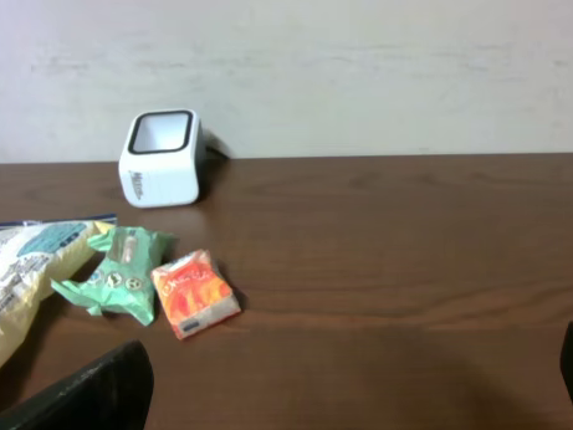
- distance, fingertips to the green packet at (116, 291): 29.6 cm
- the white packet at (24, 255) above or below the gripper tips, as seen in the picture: above
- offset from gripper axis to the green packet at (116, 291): left by 18.7 cm / down by 11.5 cm
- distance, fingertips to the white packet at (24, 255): 37.2 cm
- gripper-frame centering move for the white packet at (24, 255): left by 27.8 cm / down by 9.8 cm
